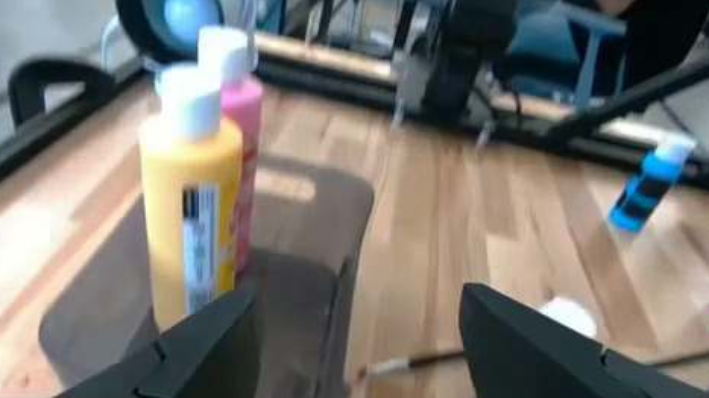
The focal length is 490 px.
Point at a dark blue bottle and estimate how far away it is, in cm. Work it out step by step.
Position in the image: (662, 167)
Opposite edges: (621, 227), (684, 135)
Size in the image = √((684 - 621)² + (227 - 135)²) = 112 px
True size ≈ 10.3 cm
Depth = focal length × true size / size in the image = 490 × 10.3 / 112 = 45.1 cm
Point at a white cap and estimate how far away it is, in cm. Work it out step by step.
Position in the image: (223, 41)
Opposite edges: (198, 55), (251, 55)
Size in the image = 251 - 198 = 53 px
True size ≈ 2.9 cm
Depth = focal length × true size / size in the image = 490 × 2.9 / 53 = 26.8 cm
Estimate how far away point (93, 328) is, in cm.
28.6
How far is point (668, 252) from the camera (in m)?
0.49
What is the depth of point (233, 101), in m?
0.28
